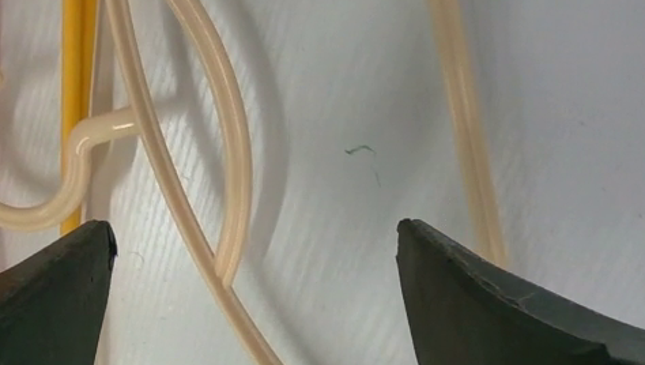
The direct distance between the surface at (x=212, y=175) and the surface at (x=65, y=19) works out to 3.1 inches.
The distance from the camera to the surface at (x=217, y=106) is 8.2 inches.
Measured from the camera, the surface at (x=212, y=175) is 8.9 inches away.
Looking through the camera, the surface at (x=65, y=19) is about 7.9 inches away.
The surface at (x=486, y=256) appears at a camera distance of 8.7 inches.
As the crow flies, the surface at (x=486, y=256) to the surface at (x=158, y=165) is 4.8 inches.
